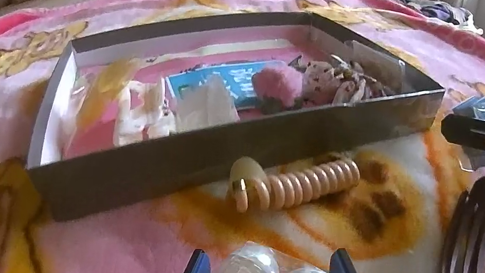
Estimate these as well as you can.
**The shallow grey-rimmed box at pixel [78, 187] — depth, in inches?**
5.6 inches

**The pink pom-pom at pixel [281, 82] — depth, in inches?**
8.7 inches

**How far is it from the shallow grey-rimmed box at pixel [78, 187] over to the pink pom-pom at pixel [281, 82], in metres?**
0.153 metres

